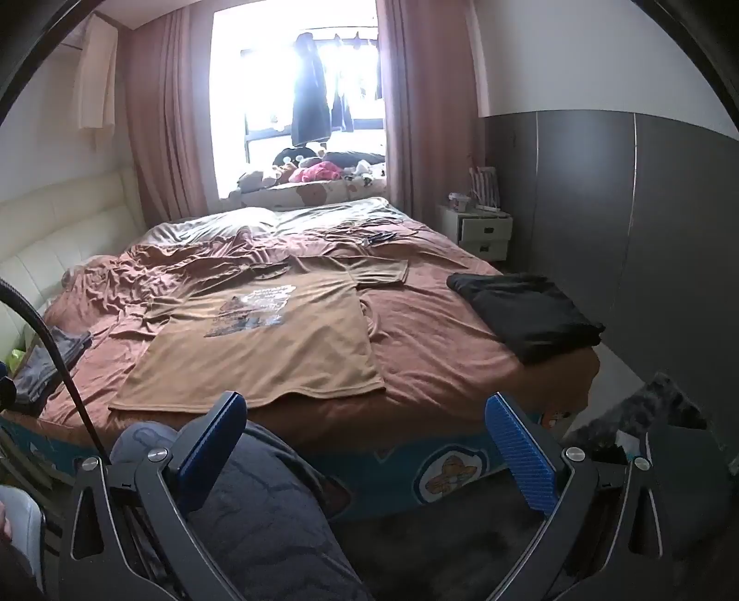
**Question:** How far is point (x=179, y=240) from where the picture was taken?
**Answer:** 1.103 m

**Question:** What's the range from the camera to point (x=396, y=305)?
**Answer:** 0.577 m

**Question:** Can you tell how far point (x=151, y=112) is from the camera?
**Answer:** 1.035 m

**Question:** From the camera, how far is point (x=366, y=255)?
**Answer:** 0.863 m

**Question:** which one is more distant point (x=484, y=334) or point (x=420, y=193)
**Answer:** point (x=420, y=193)

